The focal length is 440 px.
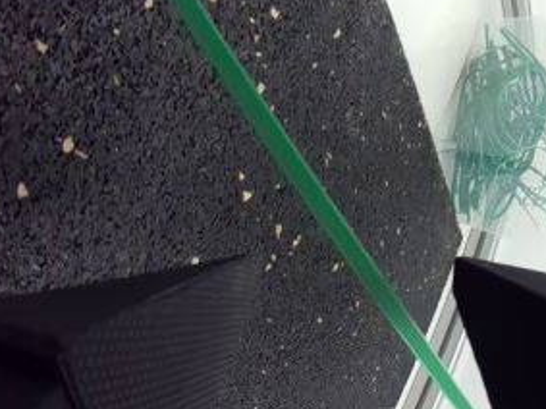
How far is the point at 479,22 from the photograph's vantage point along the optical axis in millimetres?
465

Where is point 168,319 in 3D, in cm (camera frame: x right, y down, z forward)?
(-1.9, 2.1, 7.5)

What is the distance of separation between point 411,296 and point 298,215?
0.22 metres

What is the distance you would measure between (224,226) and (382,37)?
0.17 meters

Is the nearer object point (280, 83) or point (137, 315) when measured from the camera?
point (137, 315)

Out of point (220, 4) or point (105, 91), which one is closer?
point (105, 91)

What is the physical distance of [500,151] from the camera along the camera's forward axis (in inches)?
13.93

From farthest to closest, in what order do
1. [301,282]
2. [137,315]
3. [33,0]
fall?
[301,282] > [33,0] > [137,315]

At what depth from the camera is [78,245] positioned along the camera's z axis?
0.14 m

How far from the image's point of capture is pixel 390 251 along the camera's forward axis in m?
0.34

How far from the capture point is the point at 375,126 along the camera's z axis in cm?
28.4

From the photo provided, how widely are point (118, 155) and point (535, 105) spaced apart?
373 mm

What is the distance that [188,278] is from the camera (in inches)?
3.30

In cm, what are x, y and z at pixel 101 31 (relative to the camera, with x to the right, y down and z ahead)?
(-6.0, -5.5, 13.2)

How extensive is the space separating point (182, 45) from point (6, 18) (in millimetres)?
71

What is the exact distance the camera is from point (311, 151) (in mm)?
236

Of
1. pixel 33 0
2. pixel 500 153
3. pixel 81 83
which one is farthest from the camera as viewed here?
pixel 500 153

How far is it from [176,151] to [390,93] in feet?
0.59

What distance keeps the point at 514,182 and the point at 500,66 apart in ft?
0.45

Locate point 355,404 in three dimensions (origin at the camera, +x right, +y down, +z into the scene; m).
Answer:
(0.064, 0.175, 0.349)

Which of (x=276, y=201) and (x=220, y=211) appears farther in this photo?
(x=276, y=201)

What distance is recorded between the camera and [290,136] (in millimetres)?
219

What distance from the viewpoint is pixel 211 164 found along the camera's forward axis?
0.604ft
